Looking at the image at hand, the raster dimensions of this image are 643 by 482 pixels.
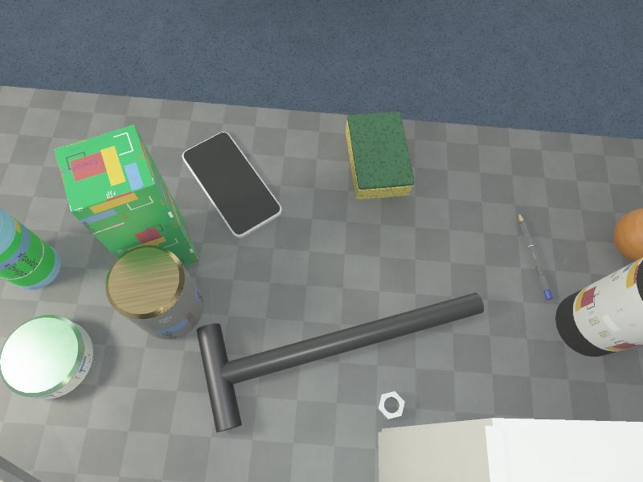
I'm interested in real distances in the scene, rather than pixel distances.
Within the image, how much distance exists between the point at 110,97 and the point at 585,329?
658 millimetres

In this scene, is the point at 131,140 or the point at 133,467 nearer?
the point at 131,140

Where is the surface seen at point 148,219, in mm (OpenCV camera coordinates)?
(-161, -20, 455)

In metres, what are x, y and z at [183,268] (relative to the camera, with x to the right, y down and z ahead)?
(-0.134, 0.027, 0.476)

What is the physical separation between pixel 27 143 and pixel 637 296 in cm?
71.8

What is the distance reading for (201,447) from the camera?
513 millimetres

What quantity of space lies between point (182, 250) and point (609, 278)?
1.473ft

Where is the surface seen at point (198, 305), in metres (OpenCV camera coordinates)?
(-0.135, 0.071, 0.536)

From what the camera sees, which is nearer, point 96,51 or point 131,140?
point 131,140

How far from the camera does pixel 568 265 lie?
0.609 m

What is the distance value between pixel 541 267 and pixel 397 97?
3.690 feet

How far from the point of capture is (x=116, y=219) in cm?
43.3

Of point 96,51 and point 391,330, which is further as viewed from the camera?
point 96,51

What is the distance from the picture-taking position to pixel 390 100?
160.0 cm

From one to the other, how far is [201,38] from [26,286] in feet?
4.371

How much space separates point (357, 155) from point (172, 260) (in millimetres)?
268

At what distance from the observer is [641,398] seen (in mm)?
553

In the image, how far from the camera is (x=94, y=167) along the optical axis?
0.411 meters

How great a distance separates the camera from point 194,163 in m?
0.629

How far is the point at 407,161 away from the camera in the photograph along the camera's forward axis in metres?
0.614

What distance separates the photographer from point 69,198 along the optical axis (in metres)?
0.400

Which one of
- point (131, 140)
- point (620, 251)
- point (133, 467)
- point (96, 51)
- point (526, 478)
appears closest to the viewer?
point (526, 478)

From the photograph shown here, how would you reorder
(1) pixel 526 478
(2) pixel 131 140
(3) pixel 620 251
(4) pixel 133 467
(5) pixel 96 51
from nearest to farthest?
1. (1) pixel 526 478
2. (2) pixel 131 140
3. (4) pixel 133 467
4. (3) pixel 620 251
5. (5) pixel 96 51
